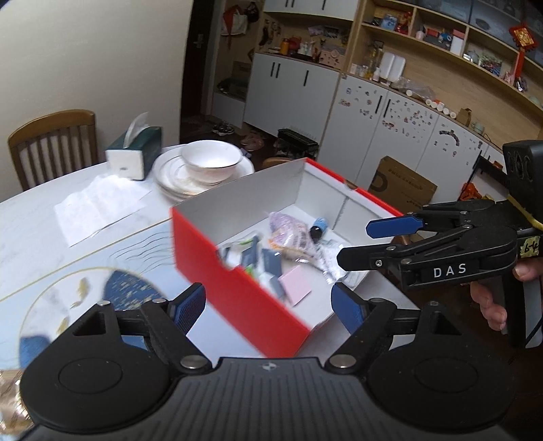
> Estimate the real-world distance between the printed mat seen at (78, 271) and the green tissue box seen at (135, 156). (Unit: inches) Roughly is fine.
10 in
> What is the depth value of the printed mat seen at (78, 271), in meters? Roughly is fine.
0.30 m
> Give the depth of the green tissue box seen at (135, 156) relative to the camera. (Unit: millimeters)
455 mm
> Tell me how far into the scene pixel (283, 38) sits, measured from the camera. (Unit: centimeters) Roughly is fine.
212 cm
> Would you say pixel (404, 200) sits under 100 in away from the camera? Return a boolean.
True
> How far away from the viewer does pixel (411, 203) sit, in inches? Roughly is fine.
62 in
